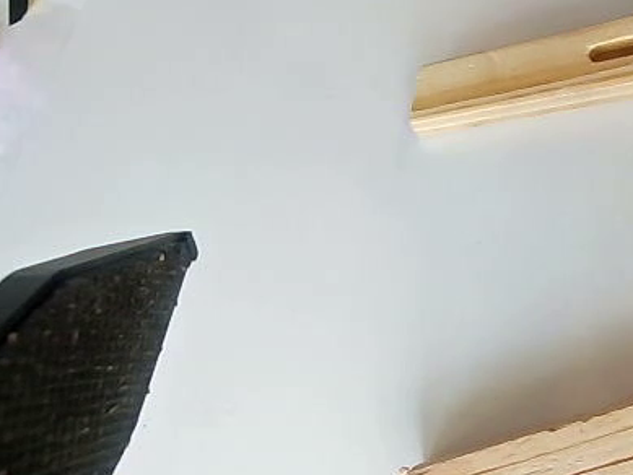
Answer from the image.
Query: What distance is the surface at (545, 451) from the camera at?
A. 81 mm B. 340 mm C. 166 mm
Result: C
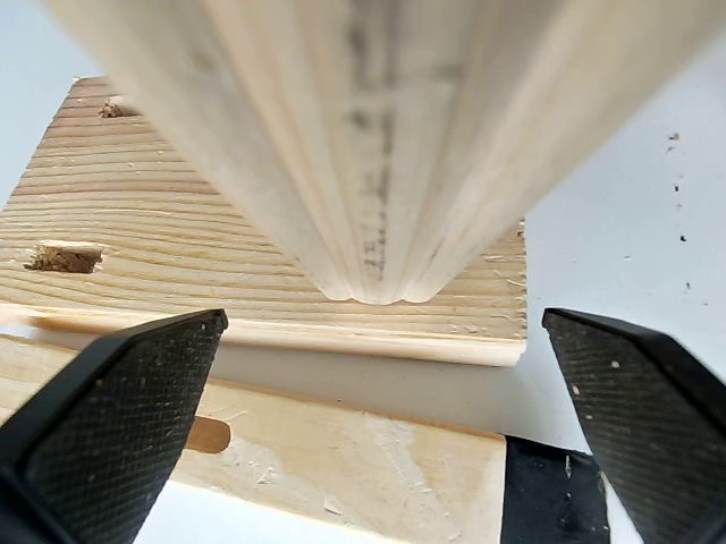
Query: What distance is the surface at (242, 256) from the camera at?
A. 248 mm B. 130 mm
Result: B
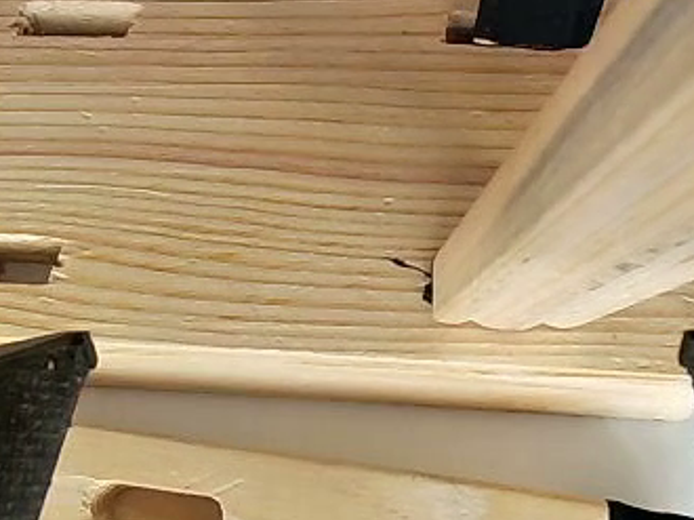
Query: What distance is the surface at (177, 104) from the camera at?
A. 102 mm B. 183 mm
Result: B
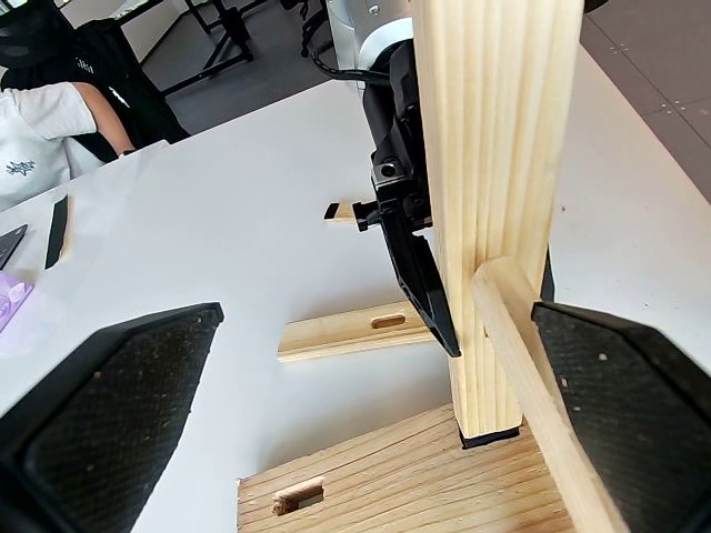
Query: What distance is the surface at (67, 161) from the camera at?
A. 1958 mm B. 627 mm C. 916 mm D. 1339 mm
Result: C
